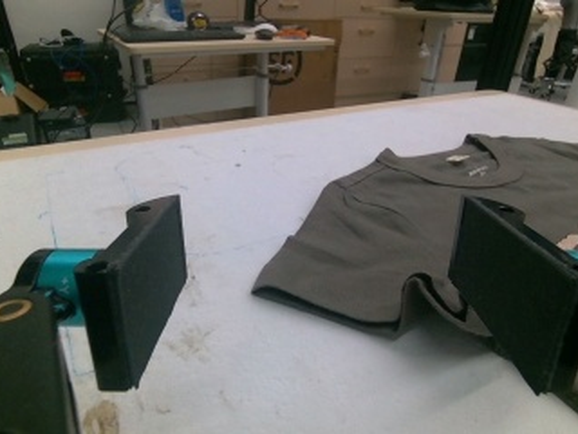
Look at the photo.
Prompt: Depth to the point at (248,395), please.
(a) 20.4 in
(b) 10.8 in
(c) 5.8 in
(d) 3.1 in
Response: (c)

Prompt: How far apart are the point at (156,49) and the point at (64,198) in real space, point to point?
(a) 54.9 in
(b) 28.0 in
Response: (a)

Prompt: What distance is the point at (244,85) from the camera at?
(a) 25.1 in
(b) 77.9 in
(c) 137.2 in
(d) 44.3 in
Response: (b)

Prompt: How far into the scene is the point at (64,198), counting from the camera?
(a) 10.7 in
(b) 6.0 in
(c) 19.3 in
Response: (a)

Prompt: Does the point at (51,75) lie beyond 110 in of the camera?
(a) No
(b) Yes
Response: (a)

